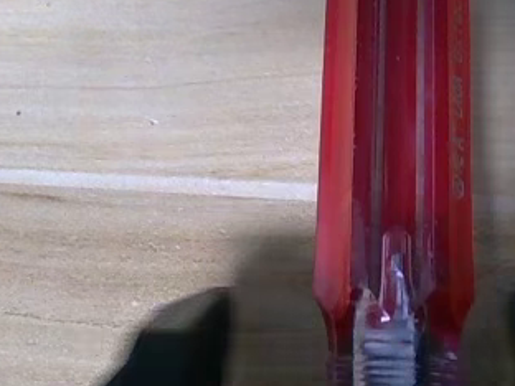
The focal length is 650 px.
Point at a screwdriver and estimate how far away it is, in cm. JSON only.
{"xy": [393, 208], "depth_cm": 9.5}
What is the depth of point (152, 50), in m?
0.13
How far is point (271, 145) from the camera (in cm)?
12.1
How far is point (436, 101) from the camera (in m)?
0.10
